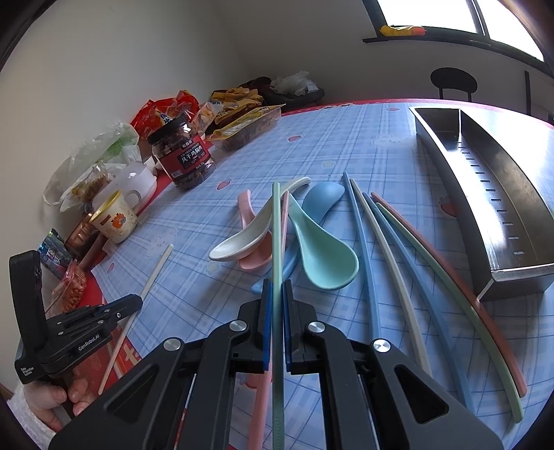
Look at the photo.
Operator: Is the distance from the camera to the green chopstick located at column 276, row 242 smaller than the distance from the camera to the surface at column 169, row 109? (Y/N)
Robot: Y.
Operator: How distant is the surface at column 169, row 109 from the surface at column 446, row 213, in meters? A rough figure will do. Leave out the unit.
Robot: 0.87
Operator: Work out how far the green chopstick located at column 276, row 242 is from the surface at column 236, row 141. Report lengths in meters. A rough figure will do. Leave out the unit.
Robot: 0.37
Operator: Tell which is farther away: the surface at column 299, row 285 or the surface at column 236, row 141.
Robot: surface at column 236, row 141
